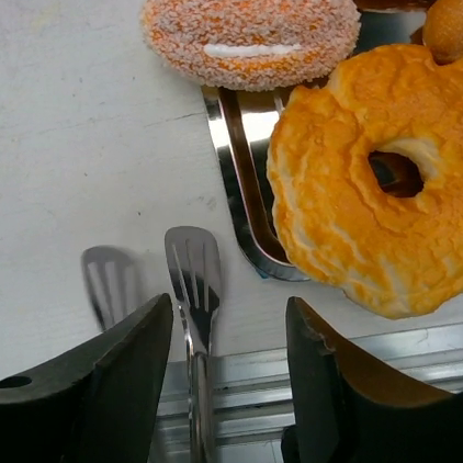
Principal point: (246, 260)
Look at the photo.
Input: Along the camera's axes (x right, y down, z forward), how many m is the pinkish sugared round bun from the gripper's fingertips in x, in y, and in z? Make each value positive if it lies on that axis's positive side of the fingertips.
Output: (0.004, -0.122, 0.056)
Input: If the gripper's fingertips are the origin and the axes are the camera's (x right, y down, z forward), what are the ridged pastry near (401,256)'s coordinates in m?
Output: (0.084, -0.019, 0.065)
